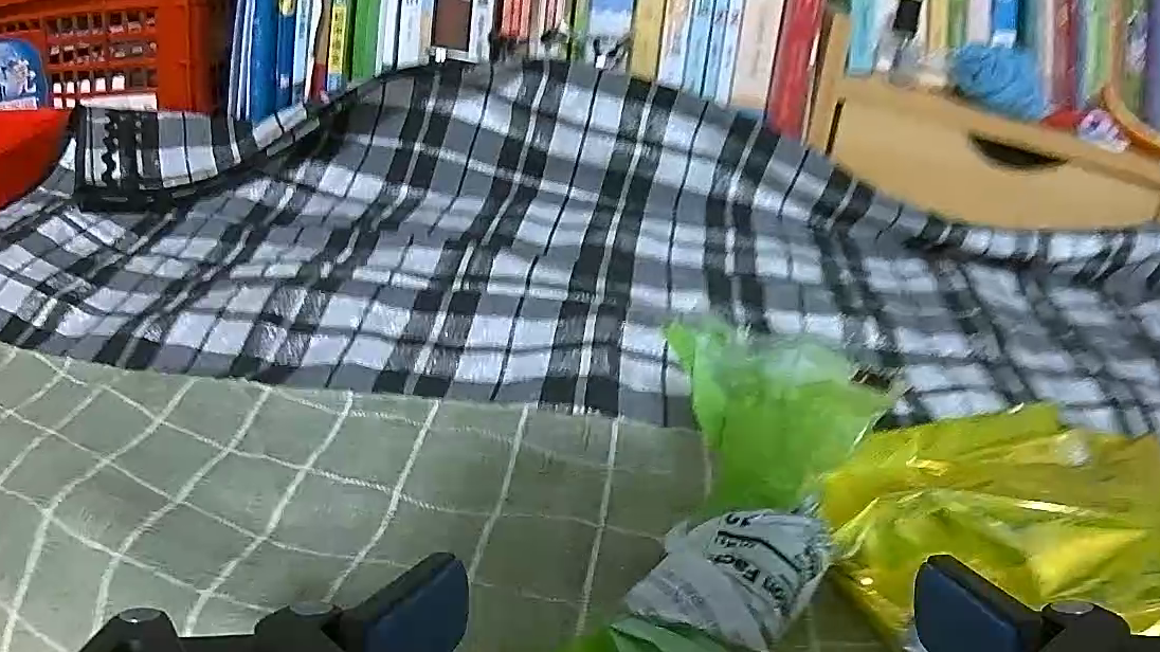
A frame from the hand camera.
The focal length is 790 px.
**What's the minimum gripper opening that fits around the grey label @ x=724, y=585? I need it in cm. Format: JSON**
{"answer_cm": 3.5}

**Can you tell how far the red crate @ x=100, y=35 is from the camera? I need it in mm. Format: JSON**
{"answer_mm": 355}

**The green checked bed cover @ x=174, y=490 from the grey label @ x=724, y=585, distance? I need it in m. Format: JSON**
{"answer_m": 0.160}

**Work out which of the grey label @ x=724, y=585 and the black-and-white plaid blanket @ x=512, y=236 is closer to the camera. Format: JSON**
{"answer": "grey label"}

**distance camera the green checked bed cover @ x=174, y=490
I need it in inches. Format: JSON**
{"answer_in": 7.5}

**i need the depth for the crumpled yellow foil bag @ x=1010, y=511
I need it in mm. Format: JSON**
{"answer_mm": 189}

